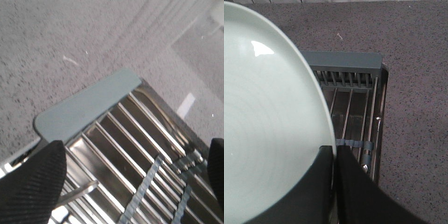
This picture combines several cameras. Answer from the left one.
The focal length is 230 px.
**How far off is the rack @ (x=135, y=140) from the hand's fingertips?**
258 mm

